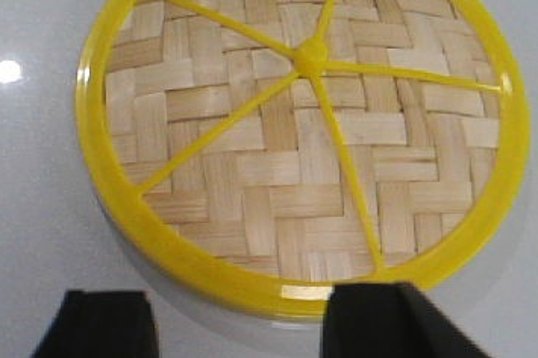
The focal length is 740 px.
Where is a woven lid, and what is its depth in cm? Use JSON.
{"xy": [302, 108], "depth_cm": 34.3}
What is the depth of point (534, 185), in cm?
37.6
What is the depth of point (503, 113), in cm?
36.7
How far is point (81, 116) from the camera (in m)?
0.36
